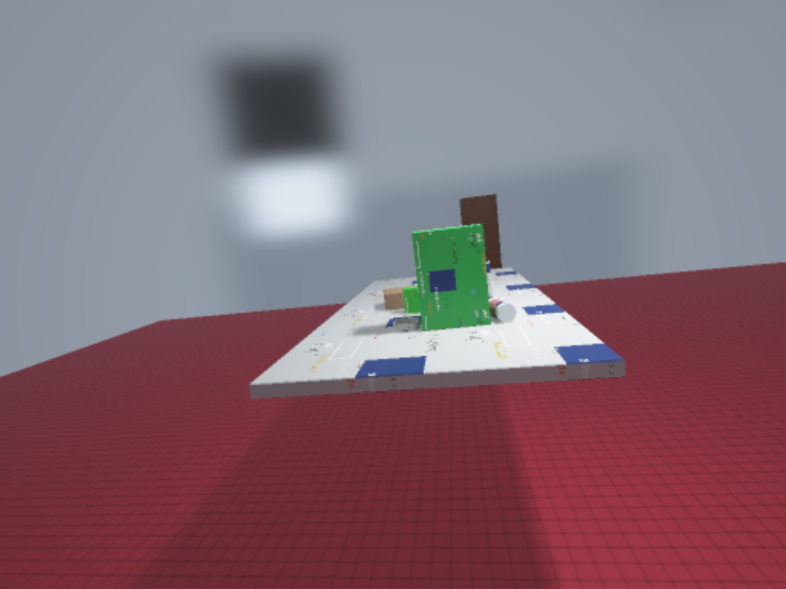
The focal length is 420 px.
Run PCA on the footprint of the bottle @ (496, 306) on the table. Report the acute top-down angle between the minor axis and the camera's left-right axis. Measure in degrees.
8 deg
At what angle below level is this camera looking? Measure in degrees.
9 deg
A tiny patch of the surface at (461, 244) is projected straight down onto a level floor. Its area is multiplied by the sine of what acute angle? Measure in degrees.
0 deg
